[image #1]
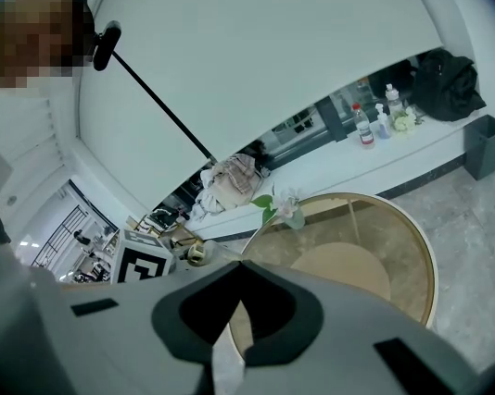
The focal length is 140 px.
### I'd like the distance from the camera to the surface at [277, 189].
89.9cm

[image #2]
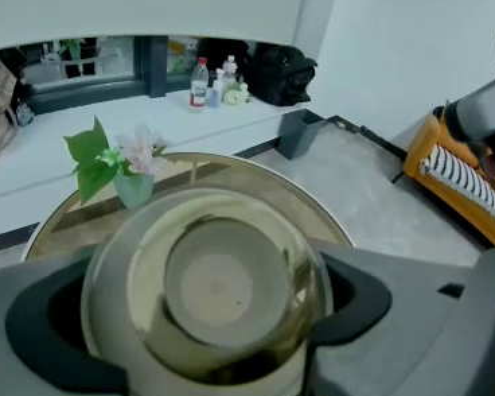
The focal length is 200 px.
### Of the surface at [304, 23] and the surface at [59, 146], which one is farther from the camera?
The surface at [304, 23]

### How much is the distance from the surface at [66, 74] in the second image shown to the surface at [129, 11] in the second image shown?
47.5cm

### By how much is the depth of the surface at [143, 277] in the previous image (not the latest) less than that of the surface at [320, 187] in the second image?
114.8cm

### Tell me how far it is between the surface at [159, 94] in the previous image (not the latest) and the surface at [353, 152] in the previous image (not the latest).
133.3cm

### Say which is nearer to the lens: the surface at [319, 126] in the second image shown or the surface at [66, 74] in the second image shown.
The surface at [66, 74] in the second image shown

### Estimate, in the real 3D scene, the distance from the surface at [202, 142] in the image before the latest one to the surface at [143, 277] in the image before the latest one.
102.6cm

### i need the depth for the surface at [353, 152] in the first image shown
62.7cm

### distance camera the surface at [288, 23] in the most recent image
93.7cm

